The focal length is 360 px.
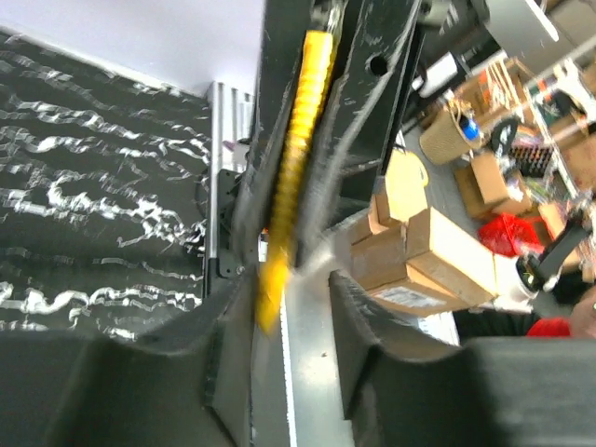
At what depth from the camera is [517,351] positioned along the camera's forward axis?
3.5cm

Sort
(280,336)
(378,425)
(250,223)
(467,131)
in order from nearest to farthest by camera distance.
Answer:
(378,425), (250,223), (280,336), (467,131)

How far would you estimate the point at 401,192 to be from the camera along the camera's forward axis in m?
0.768

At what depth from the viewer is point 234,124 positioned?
716 mm

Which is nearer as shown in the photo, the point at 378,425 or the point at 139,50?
the point at 378,425

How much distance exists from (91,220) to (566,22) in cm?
508.9

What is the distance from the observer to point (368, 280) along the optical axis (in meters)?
0.670

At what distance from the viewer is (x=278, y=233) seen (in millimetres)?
127

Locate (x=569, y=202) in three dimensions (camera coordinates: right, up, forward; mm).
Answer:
(2327, 210, 3093)

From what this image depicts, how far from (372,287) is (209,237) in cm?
29.9

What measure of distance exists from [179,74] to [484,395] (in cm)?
77.9

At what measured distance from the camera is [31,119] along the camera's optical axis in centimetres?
49.9

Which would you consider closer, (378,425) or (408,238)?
(378,425)

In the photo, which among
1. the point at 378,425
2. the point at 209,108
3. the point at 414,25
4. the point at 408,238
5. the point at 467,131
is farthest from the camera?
the point at 467,131

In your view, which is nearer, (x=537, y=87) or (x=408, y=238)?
(x=408, y=238)

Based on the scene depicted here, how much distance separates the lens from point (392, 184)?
2.490 feet

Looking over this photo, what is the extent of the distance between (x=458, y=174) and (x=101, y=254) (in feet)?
10.213

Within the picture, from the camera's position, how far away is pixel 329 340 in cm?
62.4

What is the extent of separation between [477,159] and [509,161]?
237 mm

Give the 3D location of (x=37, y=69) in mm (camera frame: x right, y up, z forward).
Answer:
(-391, 235, 536)

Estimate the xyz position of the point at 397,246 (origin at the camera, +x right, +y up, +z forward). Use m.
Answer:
(0.170, -0.034, 0.633)

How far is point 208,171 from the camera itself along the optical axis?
2.080 feet

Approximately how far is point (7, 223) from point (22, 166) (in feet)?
0.272
